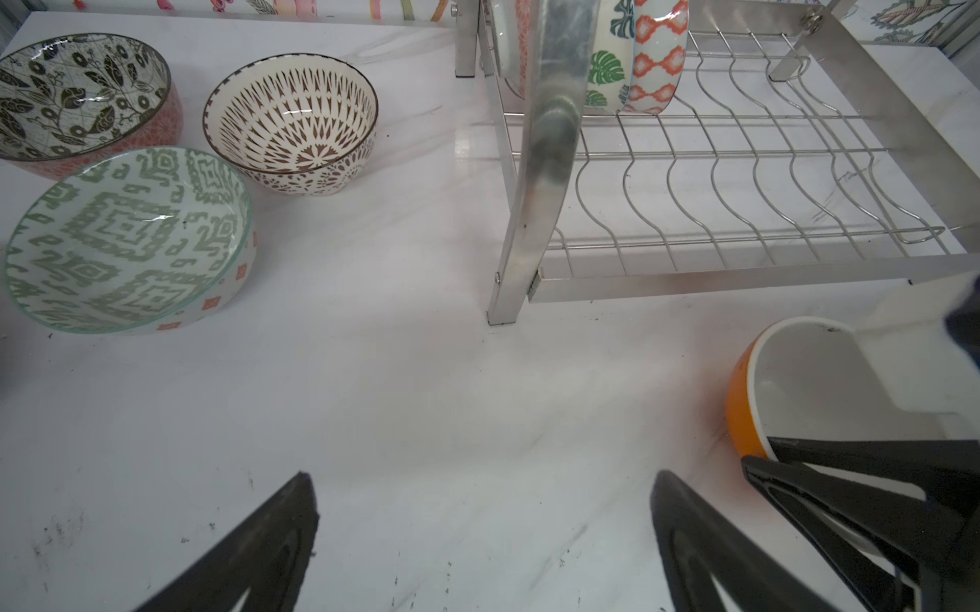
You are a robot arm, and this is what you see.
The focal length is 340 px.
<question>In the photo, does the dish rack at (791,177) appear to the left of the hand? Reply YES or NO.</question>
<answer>NO</answer>
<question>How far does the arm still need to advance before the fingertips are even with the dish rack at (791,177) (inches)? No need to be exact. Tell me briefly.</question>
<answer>Still 11 inches.</answer>
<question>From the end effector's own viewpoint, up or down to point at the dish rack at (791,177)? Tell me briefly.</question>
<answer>Up, toward the dish rack at (791,177).</answer>
